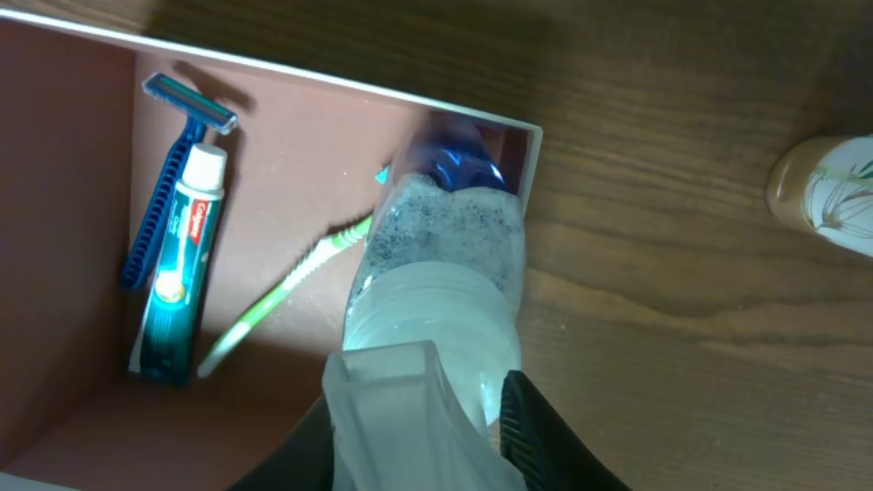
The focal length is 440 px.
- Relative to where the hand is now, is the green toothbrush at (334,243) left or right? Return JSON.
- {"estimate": "left"}
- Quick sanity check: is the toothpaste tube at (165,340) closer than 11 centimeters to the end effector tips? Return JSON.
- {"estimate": false}
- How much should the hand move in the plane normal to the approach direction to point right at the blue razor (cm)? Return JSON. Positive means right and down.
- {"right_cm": -10.5, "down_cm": -4.1}
